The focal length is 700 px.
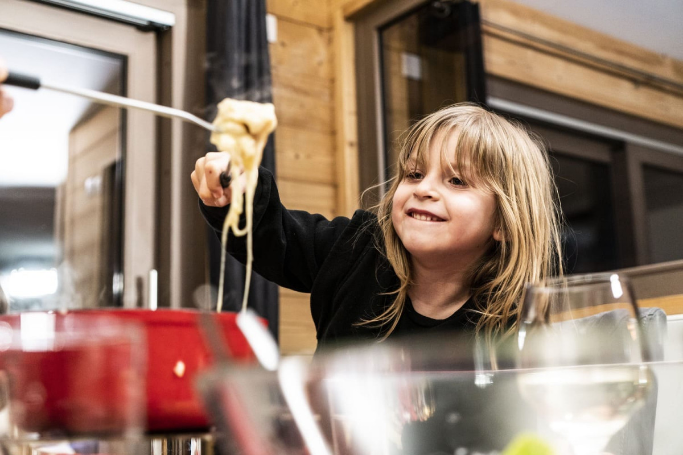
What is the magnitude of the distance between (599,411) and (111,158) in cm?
234

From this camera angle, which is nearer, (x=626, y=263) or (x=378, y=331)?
(x=378, y=331)

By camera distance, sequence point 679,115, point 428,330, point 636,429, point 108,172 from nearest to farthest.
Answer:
point 636,429 → point 428,330 → point 679,115 → point 108,172

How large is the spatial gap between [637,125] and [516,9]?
612 millimetres

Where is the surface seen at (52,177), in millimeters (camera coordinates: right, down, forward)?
(-961, -167, 2320)

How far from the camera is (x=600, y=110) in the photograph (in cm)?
232

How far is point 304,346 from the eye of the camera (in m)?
2.65

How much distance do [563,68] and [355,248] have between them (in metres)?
1.50

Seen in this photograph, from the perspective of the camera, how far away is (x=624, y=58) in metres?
2.26

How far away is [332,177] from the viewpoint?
282 cm

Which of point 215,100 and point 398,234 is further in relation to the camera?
point 215,100

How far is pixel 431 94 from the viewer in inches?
102

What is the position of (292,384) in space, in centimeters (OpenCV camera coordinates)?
(-2, 7, 33)

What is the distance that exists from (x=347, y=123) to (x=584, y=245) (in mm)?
1057

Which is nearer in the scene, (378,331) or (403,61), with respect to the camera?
(378,331)

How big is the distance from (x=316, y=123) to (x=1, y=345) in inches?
98.9

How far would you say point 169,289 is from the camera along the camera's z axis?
242 cm

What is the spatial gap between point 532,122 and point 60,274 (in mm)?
1673

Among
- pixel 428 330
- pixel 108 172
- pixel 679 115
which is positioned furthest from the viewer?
pixel 108 172

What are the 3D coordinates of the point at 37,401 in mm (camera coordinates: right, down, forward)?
(-154, 88, 354)

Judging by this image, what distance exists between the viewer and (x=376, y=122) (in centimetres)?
274

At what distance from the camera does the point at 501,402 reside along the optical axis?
0.39m

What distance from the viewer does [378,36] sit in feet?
9.19
